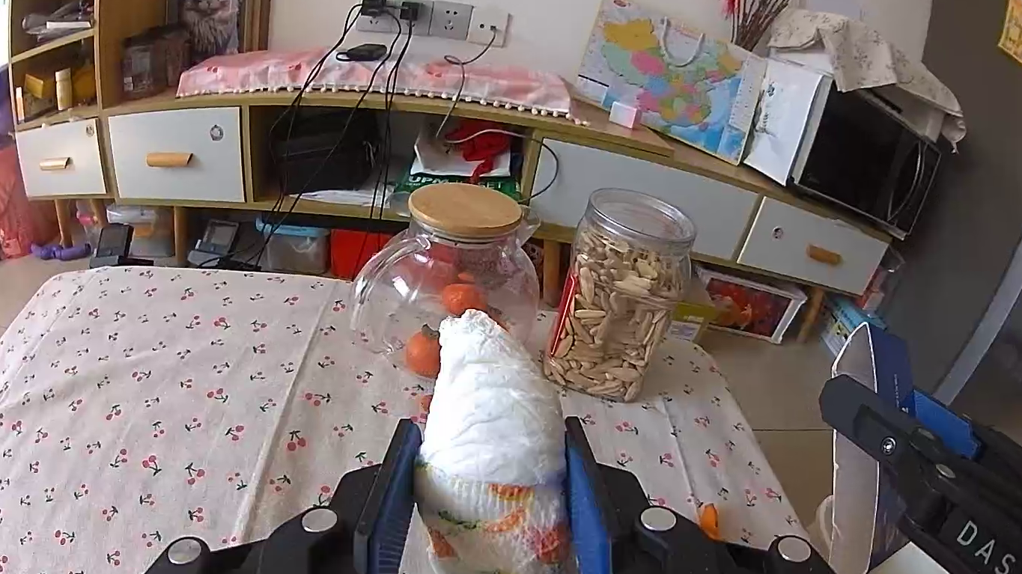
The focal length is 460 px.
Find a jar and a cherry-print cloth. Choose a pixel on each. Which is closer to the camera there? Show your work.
Jar: pixel (630, 272), depth ≈ 31.4 cm
Cherry-print cloth: pixel (147, 407), depth ≈ 27.4 cm
Compare the depths: 27.4 < 31.4
Closer to the camera: cherry-print cloth
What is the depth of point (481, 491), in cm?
9.6
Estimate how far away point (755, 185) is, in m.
0.811
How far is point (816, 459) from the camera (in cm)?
76.2
